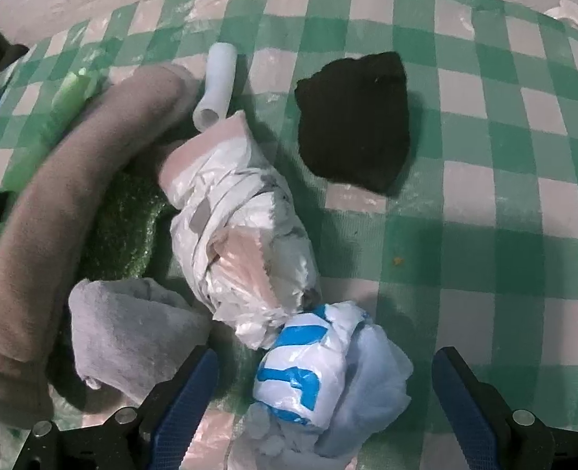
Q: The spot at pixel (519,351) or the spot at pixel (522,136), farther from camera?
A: spot at pixel (522,136)
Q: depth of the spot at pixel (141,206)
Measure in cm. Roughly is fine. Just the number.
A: 15
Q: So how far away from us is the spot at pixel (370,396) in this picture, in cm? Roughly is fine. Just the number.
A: 9
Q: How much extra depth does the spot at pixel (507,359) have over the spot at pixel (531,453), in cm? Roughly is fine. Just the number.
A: 8
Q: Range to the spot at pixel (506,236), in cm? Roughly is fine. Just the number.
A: 14
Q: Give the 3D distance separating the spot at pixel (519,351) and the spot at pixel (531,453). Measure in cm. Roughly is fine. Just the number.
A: 9
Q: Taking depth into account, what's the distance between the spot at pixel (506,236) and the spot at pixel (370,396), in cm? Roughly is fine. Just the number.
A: 11
